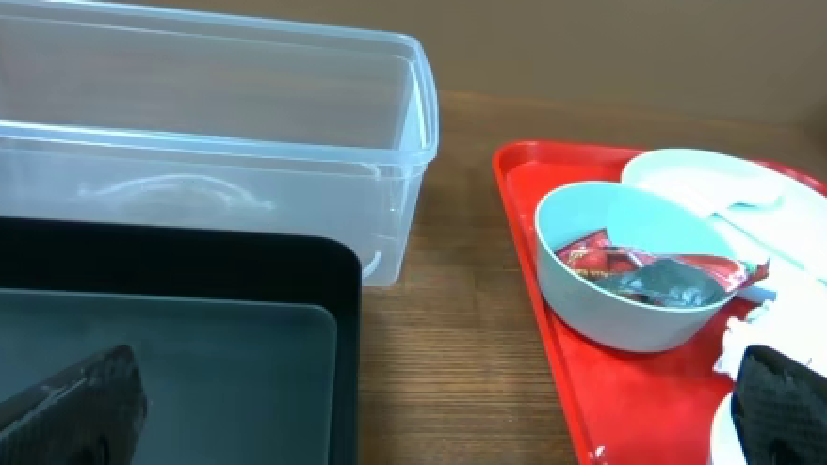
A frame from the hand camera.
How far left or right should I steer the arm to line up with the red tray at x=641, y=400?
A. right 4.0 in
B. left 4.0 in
A. right 4.0 in
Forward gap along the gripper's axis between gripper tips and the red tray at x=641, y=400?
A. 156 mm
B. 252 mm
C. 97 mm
A. 156 mm
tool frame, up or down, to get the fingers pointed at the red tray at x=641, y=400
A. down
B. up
A. down
